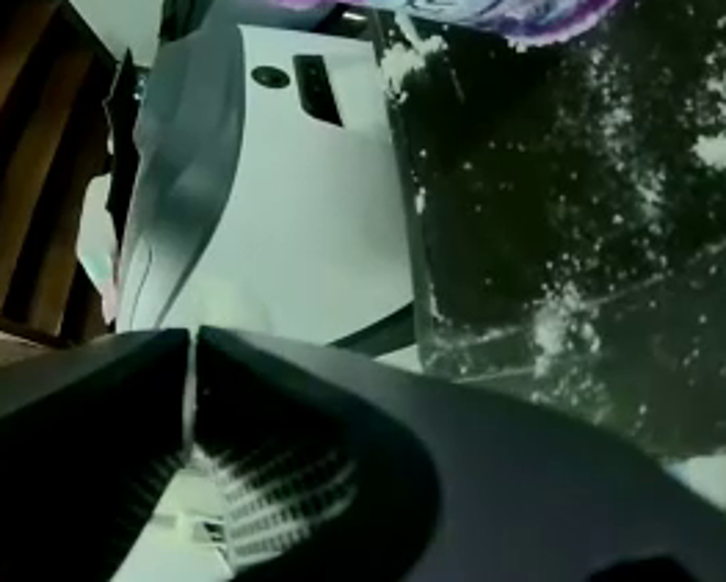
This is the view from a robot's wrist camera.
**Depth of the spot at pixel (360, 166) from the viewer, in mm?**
Maybe 482 mm.

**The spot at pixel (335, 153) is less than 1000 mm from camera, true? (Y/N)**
Y

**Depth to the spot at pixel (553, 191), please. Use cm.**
The spot at pixel (553, 191) sits about 21.3 cm away.

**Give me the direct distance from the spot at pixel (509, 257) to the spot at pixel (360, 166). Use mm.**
Around 284 mm.

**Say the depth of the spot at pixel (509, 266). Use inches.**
About 9.5 in.

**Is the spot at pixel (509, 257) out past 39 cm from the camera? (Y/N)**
N

